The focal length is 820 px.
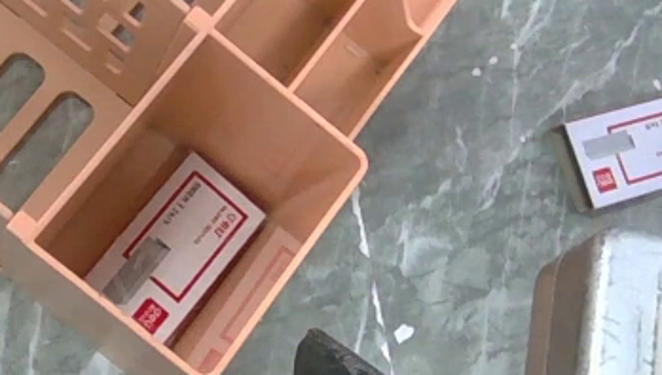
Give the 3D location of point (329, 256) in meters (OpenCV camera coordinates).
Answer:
(-0.002, 0.028, 0.335)

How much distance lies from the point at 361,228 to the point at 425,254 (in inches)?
1.18

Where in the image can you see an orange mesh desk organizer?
(109, 91)

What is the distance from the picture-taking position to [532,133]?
38.7 cm

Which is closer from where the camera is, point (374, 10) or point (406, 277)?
point (374, 10)

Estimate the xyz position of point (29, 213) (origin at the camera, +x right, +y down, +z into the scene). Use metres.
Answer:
(-0.110, 0.009, 0.286)

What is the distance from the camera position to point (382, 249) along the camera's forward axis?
0.345 metres

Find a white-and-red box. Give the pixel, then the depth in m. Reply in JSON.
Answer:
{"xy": [175, 247], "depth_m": 0.293}

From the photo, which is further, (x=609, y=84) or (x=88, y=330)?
(x=609, y=84)

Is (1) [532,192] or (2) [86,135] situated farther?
(1) [532,192]

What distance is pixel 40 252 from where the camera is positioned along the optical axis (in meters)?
0.205

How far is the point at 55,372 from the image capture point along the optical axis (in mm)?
281

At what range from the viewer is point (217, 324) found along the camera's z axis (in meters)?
0.263

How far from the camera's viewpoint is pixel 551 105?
39.5cm

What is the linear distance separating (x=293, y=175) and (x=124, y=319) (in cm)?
9.1

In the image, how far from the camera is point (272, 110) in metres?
0.255

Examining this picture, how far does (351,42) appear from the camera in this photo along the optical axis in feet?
1.110

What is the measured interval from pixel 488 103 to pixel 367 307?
0.110 meters

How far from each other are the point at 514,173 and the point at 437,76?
54 millimetres
